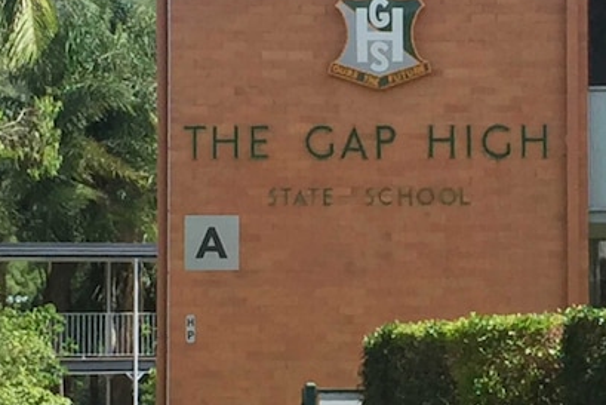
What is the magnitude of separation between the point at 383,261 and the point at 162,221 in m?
2.64

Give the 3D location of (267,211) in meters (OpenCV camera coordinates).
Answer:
(-0.42, 0.10, 22.82)

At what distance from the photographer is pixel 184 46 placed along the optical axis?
2296 cm

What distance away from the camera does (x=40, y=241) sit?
4501 centimetres

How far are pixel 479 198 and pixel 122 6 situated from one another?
2795cm

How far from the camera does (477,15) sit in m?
22.9

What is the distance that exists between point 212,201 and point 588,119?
178 inches

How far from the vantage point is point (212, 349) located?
22.8 metres

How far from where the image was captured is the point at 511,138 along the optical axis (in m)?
22.8

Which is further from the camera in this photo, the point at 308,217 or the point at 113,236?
the point at 113,236

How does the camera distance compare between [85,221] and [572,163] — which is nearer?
[572,163]

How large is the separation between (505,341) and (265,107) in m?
8.05

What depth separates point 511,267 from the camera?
893 inches

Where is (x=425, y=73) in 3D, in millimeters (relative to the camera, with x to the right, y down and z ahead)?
(1447, -1517, 22849)

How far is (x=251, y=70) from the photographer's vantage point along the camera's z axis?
22.9 metres

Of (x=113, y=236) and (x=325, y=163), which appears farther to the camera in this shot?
(x=113, y=236)

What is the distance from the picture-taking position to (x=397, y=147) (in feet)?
74.8

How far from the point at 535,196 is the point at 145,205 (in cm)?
2401

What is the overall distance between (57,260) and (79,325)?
13.0 ft

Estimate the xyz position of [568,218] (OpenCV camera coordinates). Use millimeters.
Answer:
(3093, 190, 22599)

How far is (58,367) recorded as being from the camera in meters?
36.2
